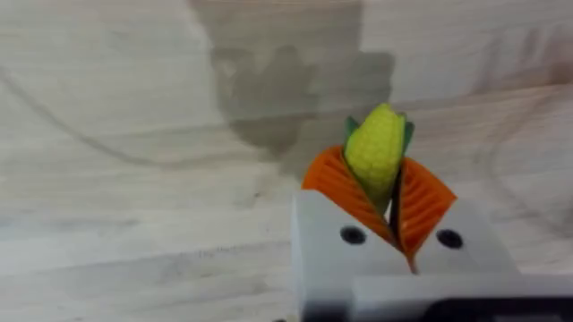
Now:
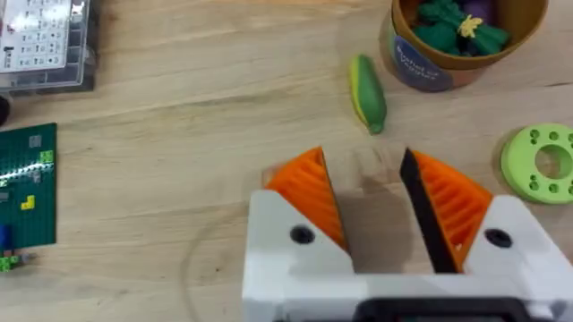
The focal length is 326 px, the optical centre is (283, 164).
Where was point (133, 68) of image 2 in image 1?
out of view
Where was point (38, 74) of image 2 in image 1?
out of view
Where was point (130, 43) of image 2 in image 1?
out of view
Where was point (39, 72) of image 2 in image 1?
out of view
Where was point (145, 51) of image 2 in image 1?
out of view
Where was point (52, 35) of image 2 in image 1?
out of view
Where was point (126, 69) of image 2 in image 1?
out of view
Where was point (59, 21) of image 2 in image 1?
out of view
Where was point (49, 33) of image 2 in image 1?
out of view
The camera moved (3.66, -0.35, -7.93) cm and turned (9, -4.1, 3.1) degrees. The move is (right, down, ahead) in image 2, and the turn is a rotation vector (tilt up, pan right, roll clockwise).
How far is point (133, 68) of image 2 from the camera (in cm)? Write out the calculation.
In image 1: out of view, so can't triangulate
Depth by eye ~ 26.7 cm
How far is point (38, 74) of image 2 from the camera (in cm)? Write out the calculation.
In image 1: out of view, so can't triangulate
Depth by eye ~ 25.8 cm
